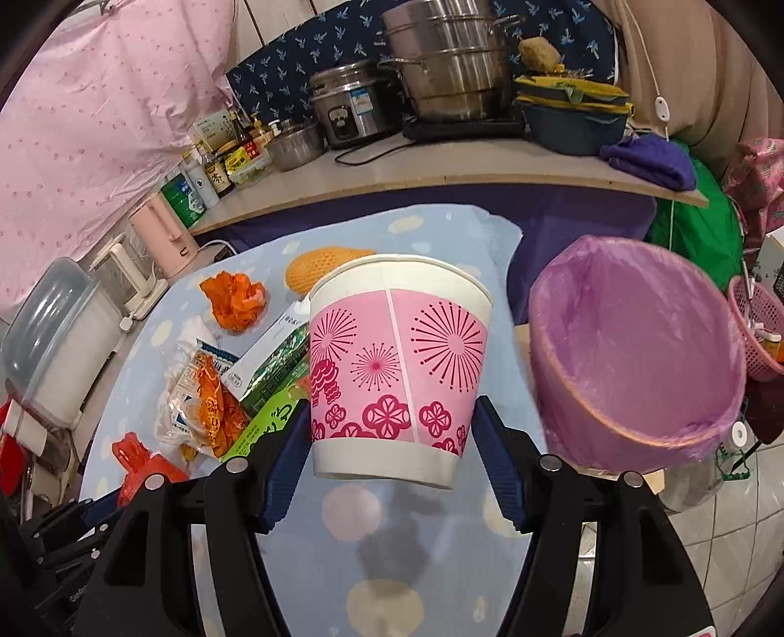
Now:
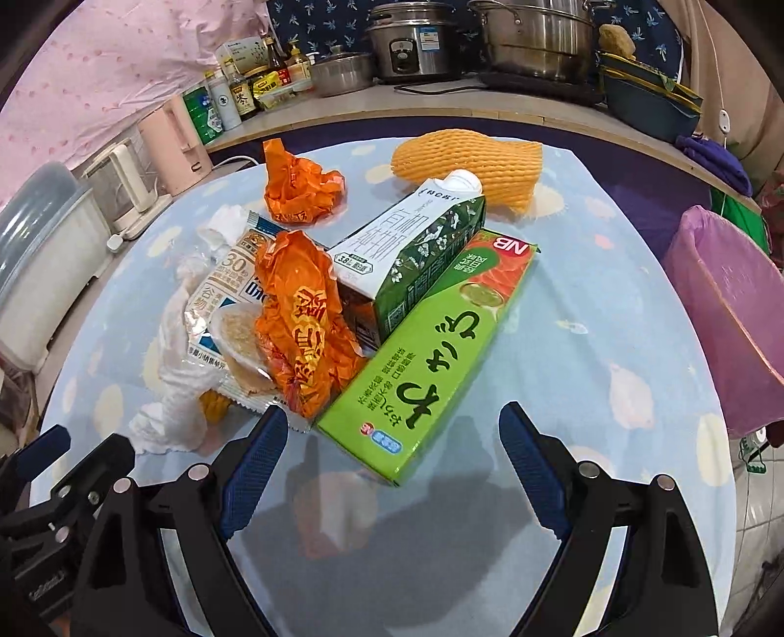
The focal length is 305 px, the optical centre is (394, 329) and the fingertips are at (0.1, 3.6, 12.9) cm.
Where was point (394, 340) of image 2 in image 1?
[254, 420]
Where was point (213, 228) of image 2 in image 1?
[184, 339]
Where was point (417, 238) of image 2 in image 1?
[265, 361]
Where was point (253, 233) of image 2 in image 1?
[199, 353]
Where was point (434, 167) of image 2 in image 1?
[302, 287]
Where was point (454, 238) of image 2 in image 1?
[293, 354]
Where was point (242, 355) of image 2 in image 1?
[197, 426]
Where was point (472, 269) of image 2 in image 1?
[299, 375]
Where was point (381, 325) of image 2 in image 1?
[250, 411]
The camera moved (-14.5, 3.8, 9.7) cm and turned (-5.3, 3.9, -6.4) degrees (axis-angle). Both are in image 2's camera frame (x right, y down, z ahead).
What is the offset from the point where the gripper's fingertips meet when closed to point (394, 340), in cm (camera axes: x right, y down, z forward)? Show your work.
In image 1: (254, 420)
Lens distortion: too large to triangulate
Depth by eye ≈ 13.5 cm
Right of the camera = (x - centre x) · depth / focal length = (394 - 394) · 13.5 / 305 = 0.0 cm
Down from the camera = (y - centre y) · depth / focal length = (340 - 329) · 13.5 / 305 = 0.5 cm
From the fingertips = (right, down, depth) - fingertips = (0.0, 0.5, 13.5) - (0.1, 3.6, 12.9) = (-0.1, -3.1, 0.6) cm
Between the fingers? no
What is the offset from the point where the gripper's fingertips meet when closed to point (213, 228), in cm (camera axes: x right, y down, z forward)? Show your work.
In image 1: (184, 339)
Lens distortion: too large to triangulate
Depth by eye ≈ 22.1 cm
Right of the camera ≈ -15.7 cm
Down from the camera ≈ -8.8 cm
From the fingertips = (right, down, depth) - fingertips = (-15.7, -8.8, 22.1) - (0.1, 3.6, 12.9) = (-15.8, -12.4, 9.2) cm
Between the fingers? no
